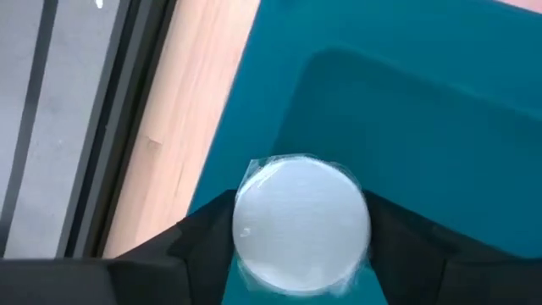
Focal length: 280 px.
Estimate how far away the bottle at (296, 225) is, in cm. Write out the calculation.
Real span ~ 4.3 cm
Edge pixels: (232, 225), (370, 225)
Span in pixels = 370 - 232 = 138 px
Depth = focal length * real span / span in pixels = 280 * 4.3 / 138 = 8.7 cm
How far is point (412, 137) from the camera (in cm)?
14.1
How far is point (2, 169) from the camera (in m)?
1.11
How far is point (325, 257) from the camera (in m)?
0.09
